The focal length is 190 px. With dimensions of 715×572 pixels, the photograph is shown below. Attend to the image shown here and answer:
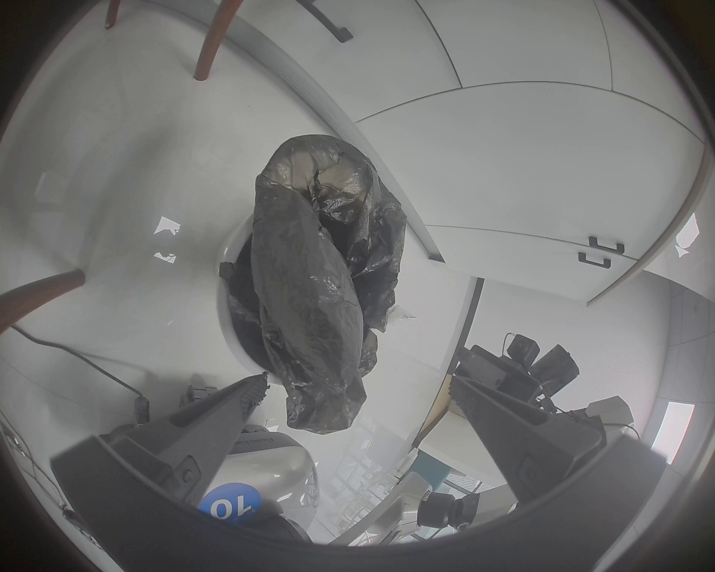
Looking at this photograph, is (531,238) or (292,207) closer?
(292,207)

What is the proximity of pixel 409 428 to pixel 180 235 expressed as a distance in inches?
85.55

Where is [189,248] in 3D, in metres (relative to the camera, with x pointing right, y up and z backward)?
(-0.284, 0.064, -0.263)

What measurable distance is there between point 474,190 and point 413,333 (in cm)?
80.9

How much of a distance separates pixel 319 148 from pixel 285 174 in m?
0.045

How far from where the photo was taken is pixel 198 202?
25.5 centimetres

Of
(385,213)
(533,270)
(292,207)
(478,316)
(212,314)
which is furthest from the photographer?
(478,316)

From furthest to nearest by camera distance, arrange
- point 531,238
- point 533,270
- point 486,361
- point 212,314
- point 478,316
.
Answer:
point 478,316
point 533,270
point 531,238
point 212,314
point 486,361

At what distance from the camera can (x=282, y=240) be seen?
0.108m

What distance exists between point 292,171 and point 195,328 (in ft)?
1.119

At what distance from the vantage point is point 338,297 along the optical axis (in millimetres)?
102

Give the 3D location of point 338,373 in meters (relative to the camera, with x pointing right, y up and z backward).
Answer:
(-0.009, -0.044, -0.092)

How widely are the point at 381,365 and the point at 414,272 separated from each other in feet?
1.480

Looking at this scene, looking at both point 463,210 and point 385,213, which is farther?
point 463,210

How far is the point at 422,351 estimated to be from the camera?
1.220 meters

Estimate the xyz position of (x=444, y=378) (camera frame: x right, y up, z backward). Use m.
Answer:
(1.138, -1.182, -2.201)

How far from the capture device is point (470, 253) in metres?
0.651

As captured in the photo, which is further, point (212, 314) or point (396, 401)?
point (396, 401)

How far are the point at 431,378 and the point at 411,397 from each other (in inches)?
16.85

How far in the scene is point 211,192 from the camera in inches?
10.52

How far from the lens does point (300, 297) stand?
9.6 cm

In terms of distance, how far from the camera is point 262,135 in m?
0.297

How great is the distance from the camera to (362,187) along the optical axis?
18.3 centimetres
